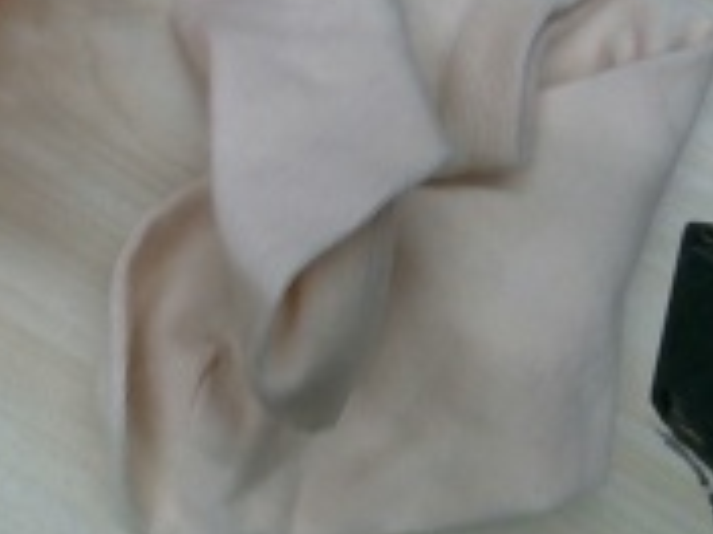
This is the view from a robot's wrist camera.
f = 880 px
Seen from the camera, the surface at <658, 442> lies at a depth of 0.200 m.
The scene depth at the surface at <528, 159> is 0.202 m.
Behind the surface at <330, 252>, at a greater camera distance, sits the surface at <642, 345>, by 0.058 m.
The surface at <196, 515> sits 0.184 m from the camera.
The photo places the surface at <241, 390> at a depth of 0.188 m.
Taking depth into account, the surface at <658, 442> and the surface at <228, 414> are 0.088 m apart.
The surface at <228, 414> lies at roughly 0.187 m from the camera.
